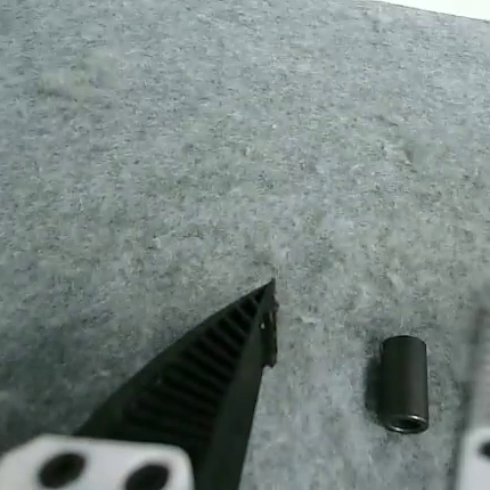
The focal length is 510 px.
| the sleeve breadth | 1.8 centimeters. |
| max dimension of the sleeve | 3.6 centimeters. |
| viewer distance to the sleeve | 19.0 centimeters. |
